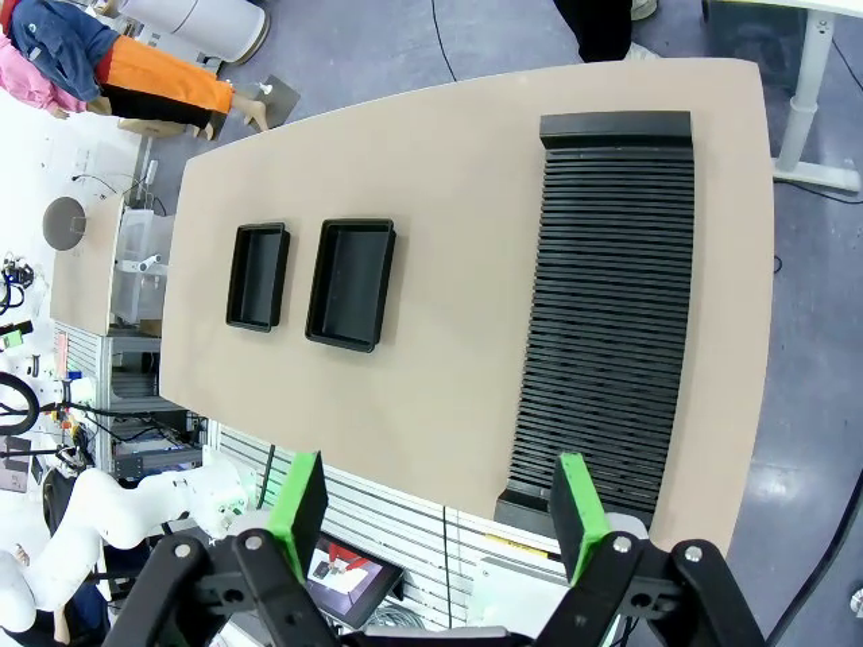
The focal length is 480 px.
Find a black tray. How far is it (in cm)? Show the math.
Pixel: (355, 250)
Edge pixels: (340, 347), (360, 220)
Size in pixels = √((360 - 340)² + (347 - 220)²) = 129 px
True size ≈ 19.0 cm
Depth = focal length × true size / size in pixels = 480 × 19.0 / 129 = 70.7 cm
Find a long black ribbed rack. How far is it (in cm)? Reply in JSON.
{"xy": [607, 337], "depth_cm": 49.9}
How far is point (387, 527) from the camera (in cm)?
85.2
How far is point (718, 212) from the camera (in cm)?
45.0
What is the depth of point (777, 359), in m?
1.09
